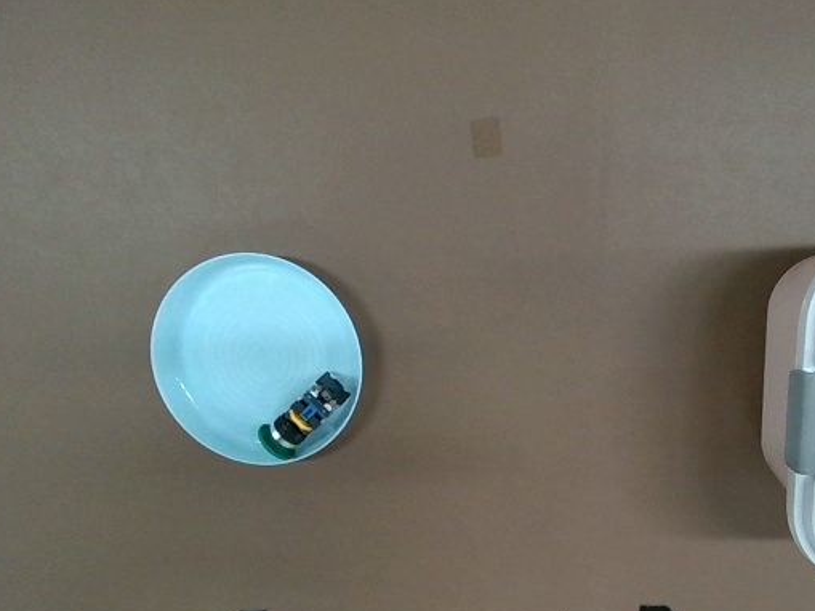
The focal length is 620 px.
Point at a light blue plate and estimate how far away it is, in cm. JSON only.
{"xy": [248, 328], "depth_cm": 54.0}
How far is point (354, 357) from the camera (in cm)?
53.3
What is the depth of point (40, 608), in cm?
62.2
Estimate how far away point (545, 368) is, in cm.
53.7
